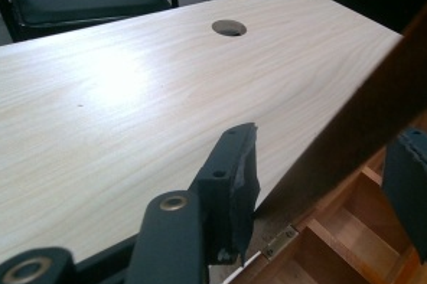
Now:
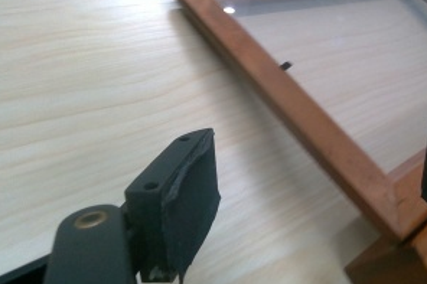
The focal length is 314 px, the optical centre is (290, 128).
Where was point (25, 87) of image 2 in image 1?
out of view
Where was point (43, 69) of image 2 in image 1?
out of view
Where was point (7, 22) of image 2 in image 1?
out of view
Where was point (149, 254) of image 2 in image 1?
on the gripper
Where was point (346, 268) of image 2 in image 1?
out of view
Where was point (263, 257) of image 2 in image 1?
out of view
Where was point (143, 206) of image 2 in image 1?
on the gripper
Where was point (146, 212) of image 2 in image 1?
on the gripper
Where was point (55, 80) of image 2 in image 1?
out of view
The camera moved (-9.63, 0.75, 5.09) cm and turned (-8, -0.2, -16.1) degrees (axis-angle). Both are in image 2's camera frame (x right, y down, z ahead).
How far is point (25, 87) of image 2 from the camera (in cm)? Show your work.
In image 1: out of view, so can't triangulate
Depth by eye: about 14.2 cm
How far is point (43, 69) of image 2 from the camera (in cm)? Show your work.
In image 1: out of view, so can't triangulate
Depth by eye: about 15.0 cm
